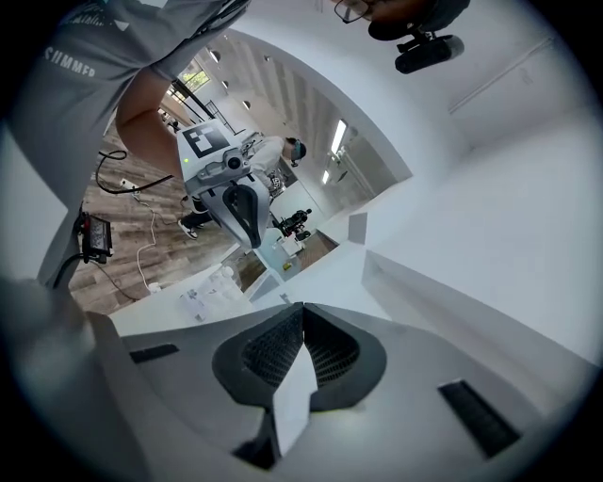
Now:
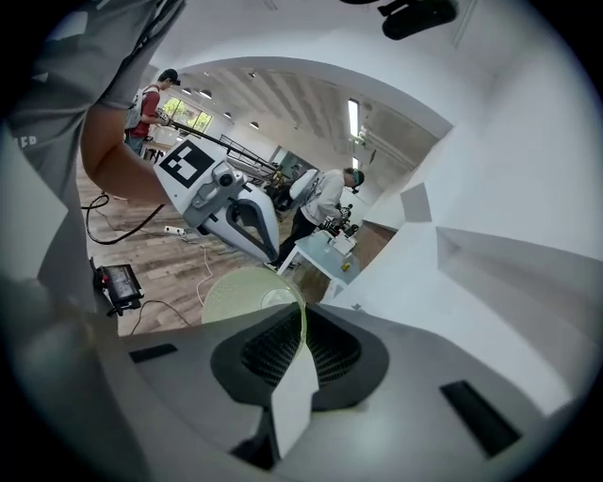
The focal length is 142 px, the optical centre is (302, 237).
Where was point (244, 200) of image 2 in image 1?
moved
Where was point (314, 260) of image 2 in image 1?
[260, 253]
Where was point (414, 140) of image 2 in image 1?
[380, 175]
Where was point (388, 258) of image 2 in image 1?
[323, 265]
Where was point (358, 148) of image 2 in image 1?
[332, 164]
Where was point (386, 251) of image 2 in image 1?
[324, 260]
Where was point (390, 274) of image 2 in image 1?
[320, 278]
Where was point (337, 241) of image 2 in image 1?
[286, 241]
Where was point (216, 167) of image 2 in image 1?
moved
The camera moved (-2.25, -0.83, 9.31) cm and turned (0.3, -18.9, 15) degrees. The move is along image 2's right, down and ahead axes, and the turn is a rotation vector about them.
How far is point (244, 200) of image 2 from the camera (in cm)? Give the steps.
In image 1: it moved, so can't triangulate
Depth by eye ~ 18.8 cm
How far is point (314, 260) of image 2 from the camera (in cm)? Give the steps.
In image 1: (260, 253)
Lens distortion: small
With the camera's turn undone = (260, 253) rotated by (-0.3, 18.9, -15) degrees = (313, 257)
Parallax in y = 257 - 260 = -3 px, too small to triangulate
Depth by eye ~ 126.6 cm
